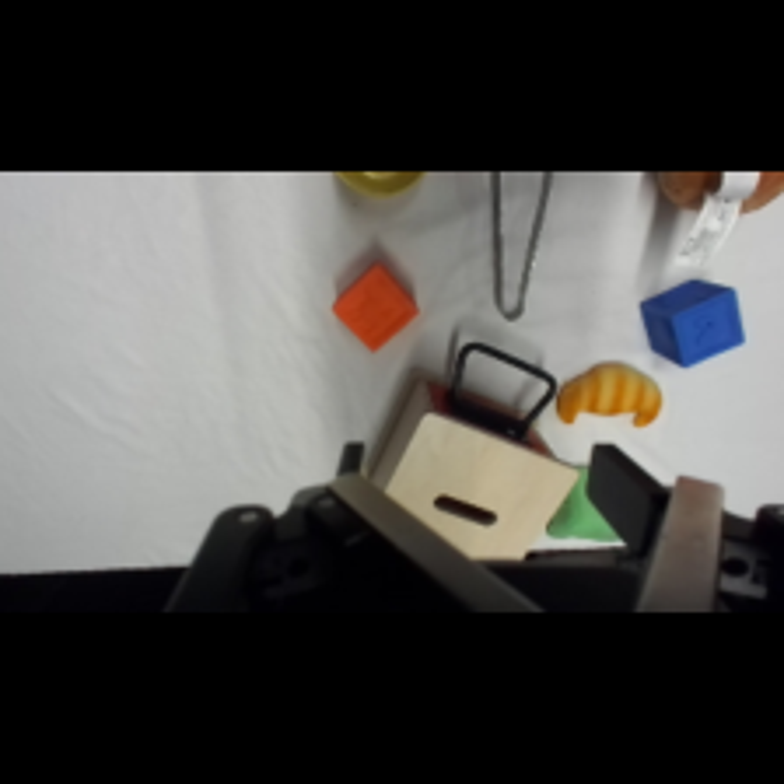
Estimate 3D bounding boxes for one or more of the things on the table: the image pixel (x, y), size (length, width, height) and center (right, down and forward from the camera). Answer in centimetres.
1. blue cube: [691, 323], [6.5, 6.5, 5.2], [28.4, -6.9, 41.0] cm
2. toy croissant: [614, 390], [10.4, 6.5, 2.6], [23.4, 0.3, 45.3] cm

